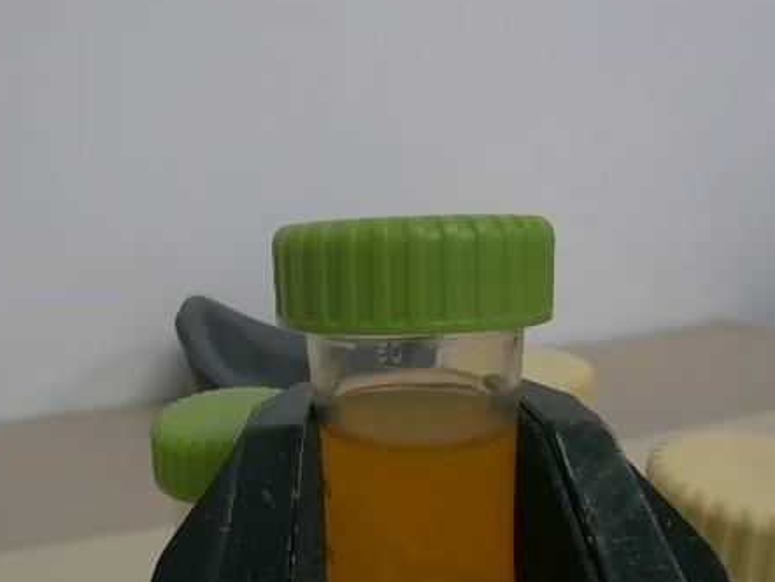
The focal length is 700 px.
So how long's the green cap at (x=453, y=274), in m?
0.031m
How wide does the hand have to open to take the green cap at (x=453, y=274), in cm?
1.2cm
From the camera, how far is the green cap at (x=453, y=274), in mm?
69mm
